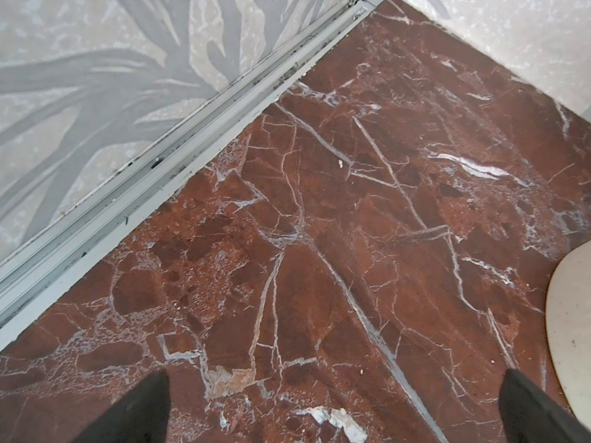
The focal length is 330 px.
Query: how far away is the surface at column 283, row 4 from the camera in this shot
A. 101 millimeters B. 205 millimeters C. 415 millimeters
Result: C
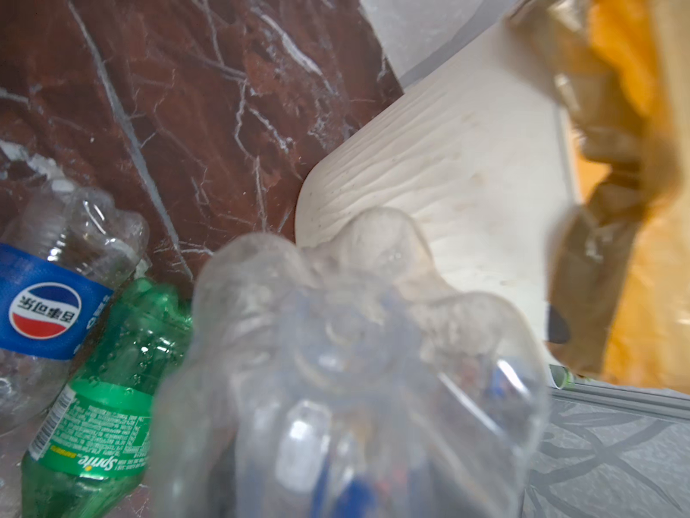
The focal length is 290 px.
Query: how far away is the surface at column 583, row 68 from the camera in this shot
A. 125 millimeters B. 225 millimeters
Result: A
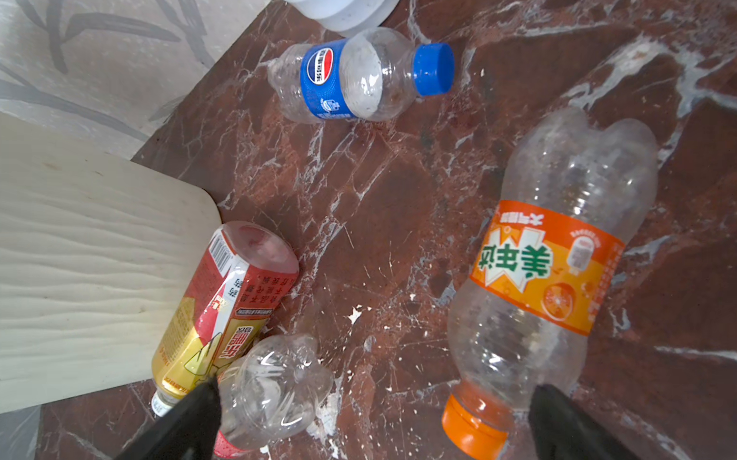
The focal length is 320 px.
Query: how far away is the surface at column 269, row 0 from the camera in this shot
A. 208 millimeters B. 415 millimeters C. 53 millimeters D. 105 millimeters
Result: B
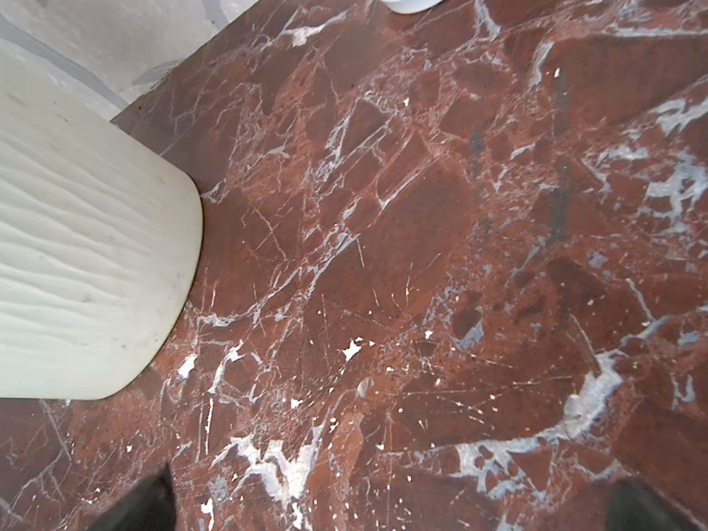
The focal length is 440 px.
Query: how far away is the surface at column 365, row 101 from the camera in this shot
A. 331 millimeters B. 820 millimeters C. 211 millimeters D. 521 millimeters
Result: A
